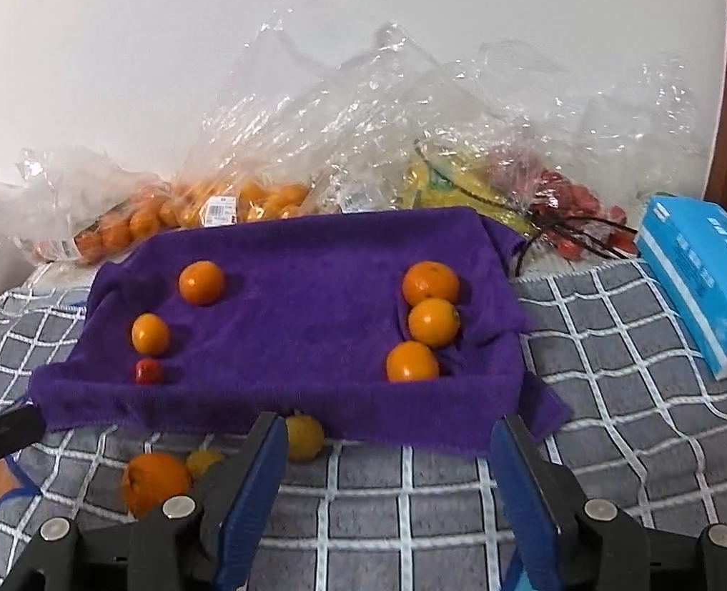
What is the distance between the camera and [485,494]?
8.04 inches

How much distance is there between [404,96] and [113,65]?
38.4cm

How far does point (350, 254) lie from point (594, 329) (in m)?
0.22

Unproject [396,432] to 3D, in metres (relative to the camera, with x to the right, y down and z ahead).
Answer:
(0.018, 0.079, 0.245)

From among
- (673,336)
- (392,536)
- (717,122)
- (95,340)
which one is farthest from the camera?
(717,122)

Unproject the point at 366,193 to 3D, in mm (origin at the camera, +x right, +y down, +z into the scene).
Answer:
(2, -98, 417)

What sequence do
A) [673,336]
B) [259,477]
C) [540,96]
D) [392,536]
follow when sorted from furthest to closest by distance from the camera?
[540,96] → [673,336] → [392,536] → [259,477]

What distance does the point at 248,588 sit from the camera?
0.18 meters

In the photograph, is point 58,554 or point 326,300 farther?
point 326,300

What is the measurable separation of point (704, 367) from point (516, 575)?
0.20 m

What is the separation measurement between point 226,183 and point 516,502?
1.524 feet

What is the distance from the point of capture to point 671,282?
29.0 centimetres

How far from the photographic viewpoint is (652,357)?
25.9 cm

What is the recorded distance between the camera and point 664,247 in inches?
11.72

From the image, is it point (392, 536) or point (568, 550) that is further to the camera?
point (392, 536)

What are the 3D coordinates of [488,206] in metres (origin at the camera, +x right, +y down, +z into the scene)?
(0.118, -0.086, 0.402)

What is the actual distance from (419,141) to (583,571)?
1.325 feet

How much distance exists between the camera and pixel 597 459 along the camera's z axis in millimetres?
210

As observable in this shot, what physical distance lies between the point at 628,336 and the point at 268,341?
0.891 feet

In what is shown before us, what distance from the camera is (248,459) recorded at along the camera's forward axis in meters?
0.09

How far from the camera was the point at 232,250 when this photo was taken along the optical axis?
41.8 cm

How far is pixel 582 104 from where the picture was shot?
1.348ft
